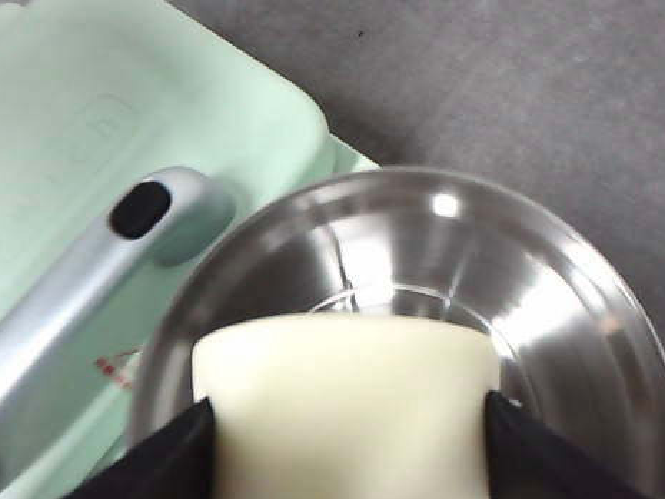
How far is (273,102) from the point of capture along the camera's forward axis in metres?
0.278

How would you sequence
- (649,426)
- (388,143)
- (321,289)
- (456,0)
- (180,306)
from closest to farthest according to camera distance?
(649,426)
(180,306)
(321,289)
(388,143)
(456,0)

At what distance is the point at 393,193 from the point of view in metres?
0.208

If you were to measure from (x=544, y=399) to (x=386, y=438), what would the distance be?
0.115 metres

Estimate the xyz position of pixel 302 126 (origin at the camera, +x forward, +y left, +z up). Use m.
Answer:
(0.271, 0.013, 0.052)

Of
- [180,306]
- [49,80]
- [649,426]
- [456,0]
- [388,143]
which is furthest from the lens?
[456,0]

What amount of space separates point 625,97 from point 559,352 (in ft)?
0.745

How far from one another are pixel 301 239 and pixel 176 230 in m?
0.048

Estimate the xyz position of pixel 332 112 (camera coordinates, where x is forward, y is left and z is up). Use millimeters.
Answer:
(377, 0, 80)

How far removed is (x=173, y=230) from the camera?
0.749ft

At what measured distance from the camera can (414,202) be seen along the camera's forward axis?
208 millimetres

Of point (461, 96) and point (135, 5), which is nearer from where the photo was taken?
point (135, 5)

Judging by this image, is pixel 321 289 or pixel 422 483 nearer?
pixel 422 483

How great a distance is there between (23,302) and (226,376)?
0.434 ft

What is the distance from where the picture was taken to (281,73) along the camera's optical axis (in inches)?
15.29

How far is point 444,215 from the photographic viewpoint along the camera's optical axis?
0.207 m

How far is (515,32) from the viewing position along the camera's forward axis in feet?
1.262

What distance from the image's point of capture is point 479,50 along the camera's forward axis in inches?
15.06

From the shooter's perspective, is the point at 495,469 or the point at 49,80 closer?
the point at 495,469

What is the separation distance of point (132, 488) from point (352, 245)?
0.452ft

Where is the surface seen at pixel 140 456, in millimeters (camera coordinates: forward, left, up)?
(95, 28, -31)

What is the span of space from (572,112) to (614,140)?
28 millimetres

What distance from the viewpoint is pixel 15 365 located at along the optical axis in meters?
0.211
